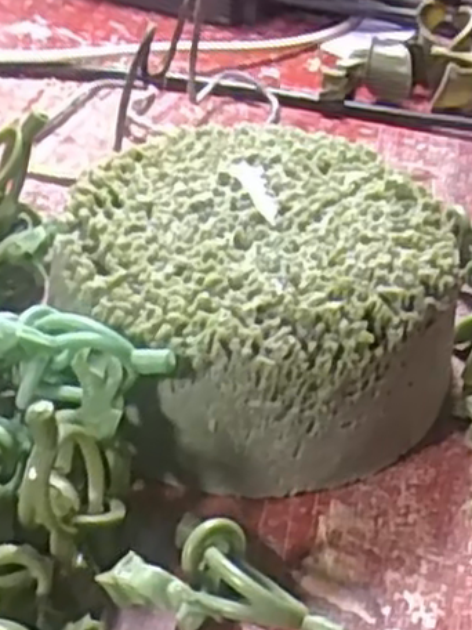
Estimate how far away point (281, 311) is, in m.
0.223
